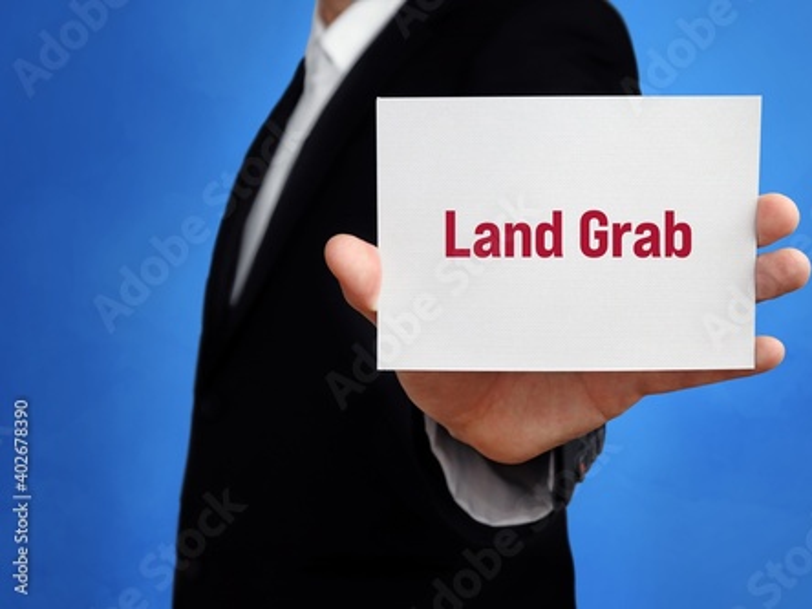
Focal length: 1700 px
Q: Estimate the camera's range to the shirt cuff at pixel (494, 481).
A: 744 mm
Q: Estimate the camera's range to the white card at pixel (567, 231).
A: 668 mm
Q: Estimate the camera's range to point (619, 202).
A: 668 mm
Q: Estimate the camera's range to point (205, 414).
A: 806 mm
